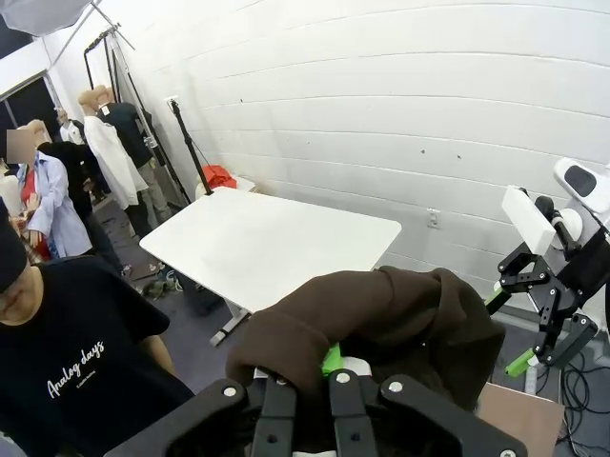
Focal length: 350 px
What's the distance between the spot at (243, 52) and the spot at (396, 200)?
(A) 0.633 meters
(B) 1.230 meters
(B)
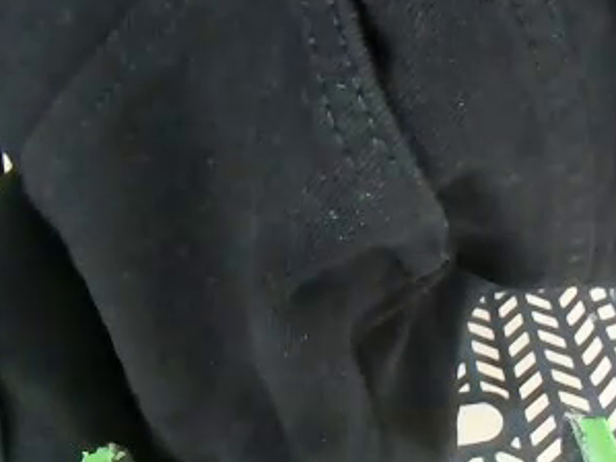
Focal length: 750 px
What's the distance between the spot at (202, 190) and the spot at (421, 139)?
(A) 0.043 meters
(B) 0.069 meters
(A)
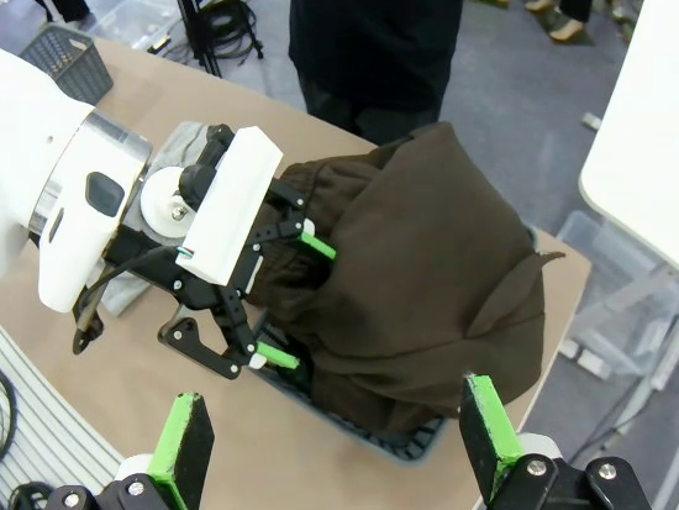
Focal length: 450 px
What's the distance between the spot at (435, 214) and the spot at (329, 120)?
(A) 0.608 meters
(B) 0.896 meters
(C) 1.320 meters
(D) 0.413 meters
(A)
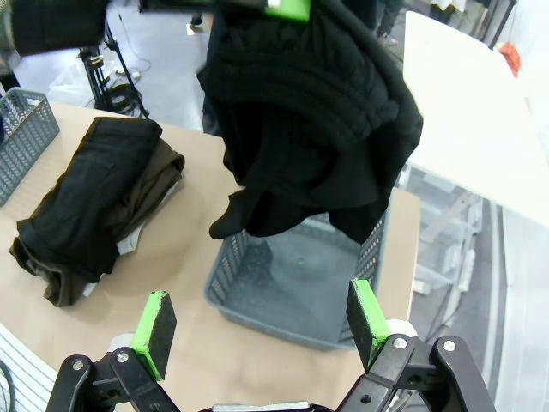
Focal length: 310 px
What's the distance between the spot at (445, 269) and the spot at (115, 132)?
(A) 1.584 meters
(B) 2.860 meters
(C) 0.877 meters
(A)
